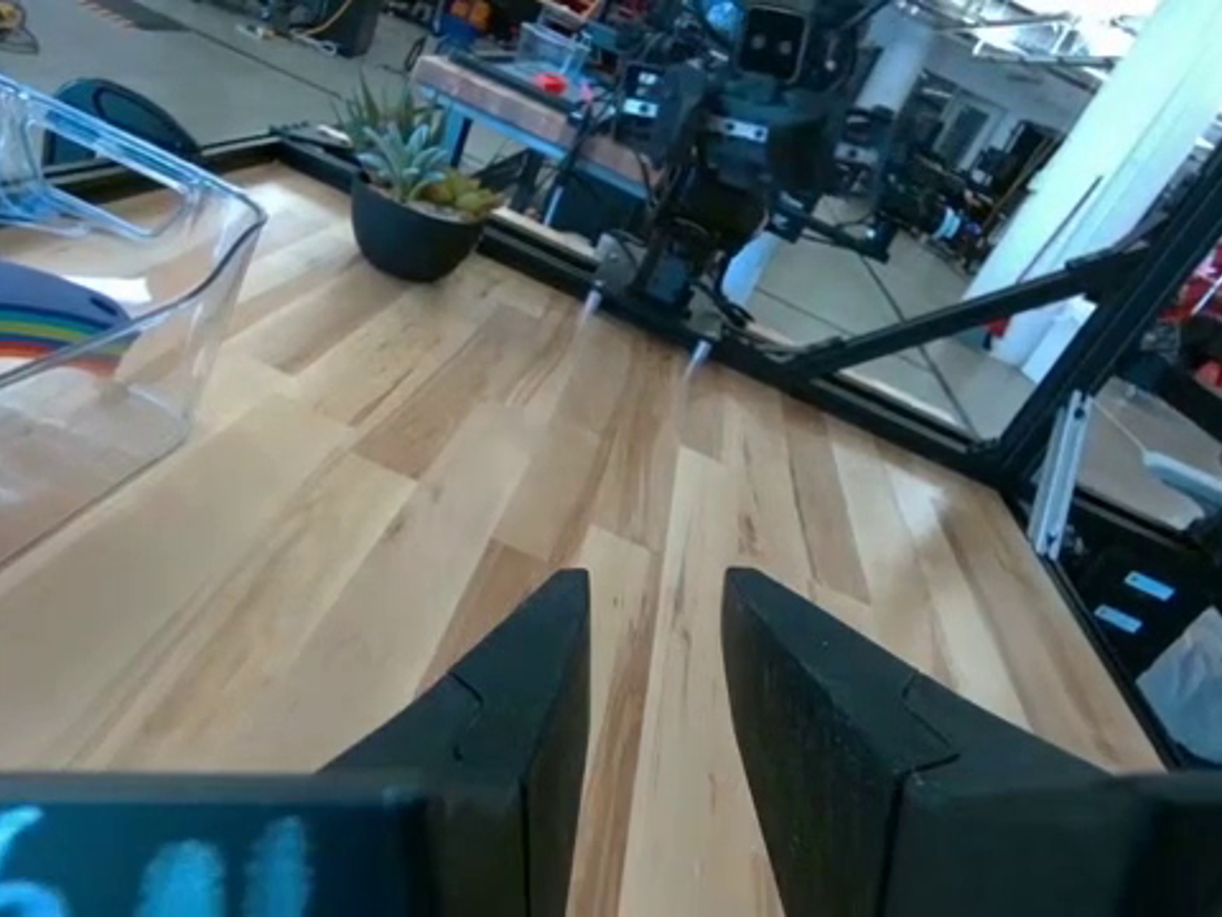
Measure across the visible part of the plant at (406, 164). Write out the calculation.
Actual size ~ 5.8 cm
Edges: (362, 164), (444, 164)
Size in pixels = 444 - 362 = 82 px
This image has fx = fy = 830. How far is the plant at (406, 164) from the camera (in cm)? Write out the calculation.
Depth = focal length * actual size / size in pixels = 830 * 5.8 / 82 = 58.7 cm
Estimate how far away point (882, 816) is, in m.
0.06
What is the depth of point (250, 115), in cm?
355.5
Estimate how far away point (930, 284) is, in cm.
380.4
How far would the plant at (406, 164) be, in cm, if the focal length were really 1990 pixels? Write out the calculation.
Depth = focal length * actual size / size in pixels = 1990 * 5.8 / 82 = 140.8 cm
